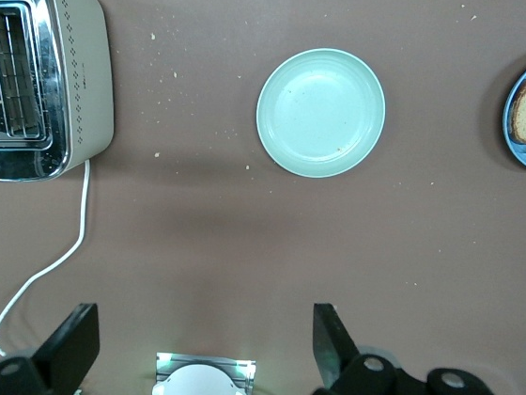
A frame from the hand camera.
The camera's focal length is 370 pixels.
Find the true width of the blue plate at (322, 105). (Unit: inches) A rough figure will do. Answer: That'd be about 8 inches.
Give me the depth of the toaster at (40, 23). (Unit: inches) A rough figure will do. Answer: Somewhere near 15 inches.
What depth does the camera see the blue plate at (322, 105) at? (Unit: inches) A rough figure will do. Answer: Looks like 22 inches.
